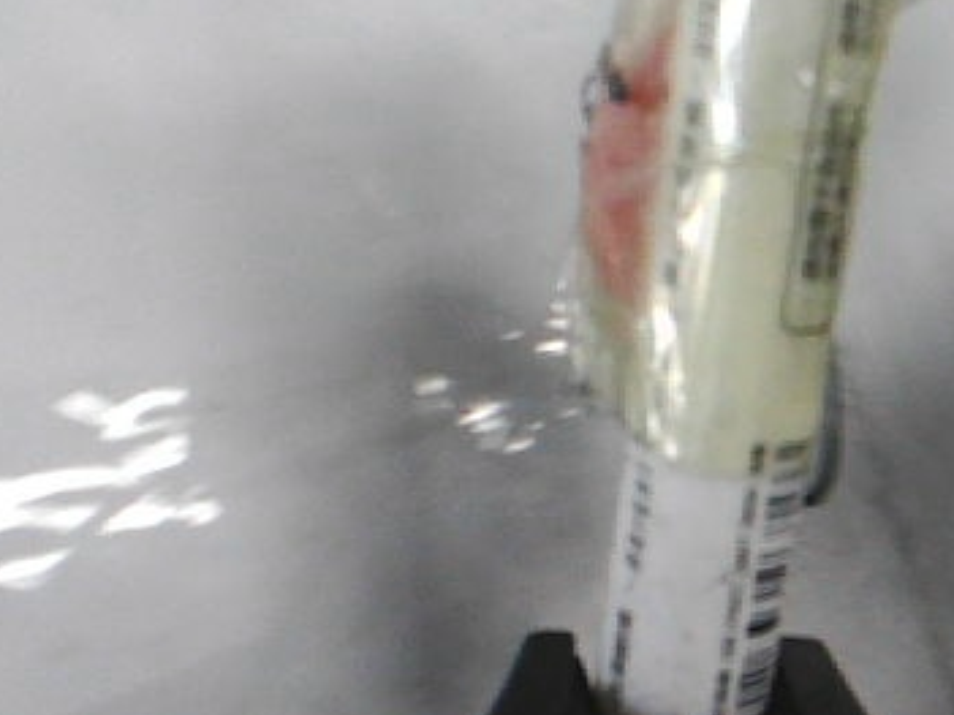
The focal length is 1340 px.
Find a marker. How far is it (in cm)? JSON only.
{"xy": [759, 1], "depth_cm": 9.5}
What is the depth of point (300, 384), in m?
0.138
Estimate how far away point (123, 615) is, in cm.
12.5
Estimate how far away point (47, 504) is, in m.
0.121
